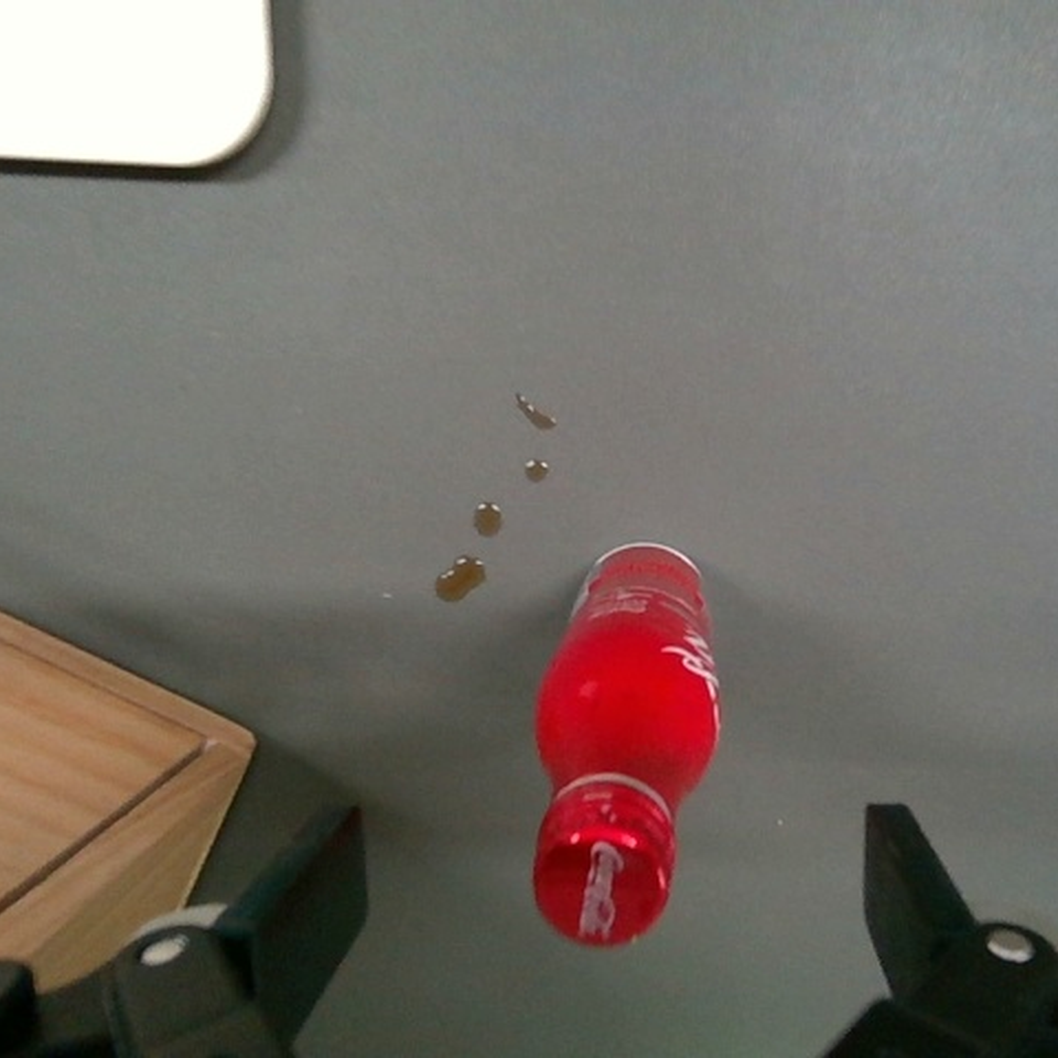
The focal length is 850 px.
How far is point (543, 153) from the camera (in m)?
0.309
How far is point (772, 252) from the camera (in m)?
0.316
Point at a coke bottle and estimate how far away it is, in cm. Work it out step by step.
Position in the image: (627, 710)
Edges: (538, 742), (714, 745)
Apparent span = √((714 - 538)² + (745 - 742)²) = 176 px
Real span ≈ 4.6 cm
Distance = focal length · real span / apparent span = 850 · 4.6 / 176 = 22.2 cm
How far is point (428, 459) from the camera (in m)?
0.332
